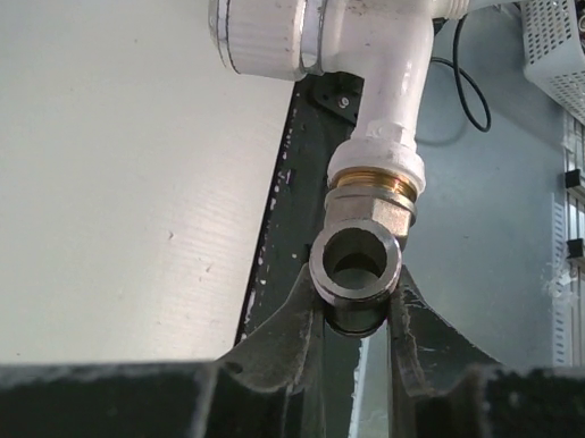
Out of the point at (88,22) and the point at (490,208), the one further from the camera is the point at (490,208).
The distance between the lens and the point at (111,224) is 36.1 centimetres.
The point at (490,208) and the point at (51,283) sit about 49.8 centimetres from each other.
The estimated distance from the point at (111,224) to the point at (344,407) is 32.5 centimetres.
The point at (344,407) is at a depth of 6.4 centimetres.
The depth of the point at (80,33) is 37.6 centimetres.
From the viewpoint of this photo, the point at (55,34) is 36.6 centimetres away.
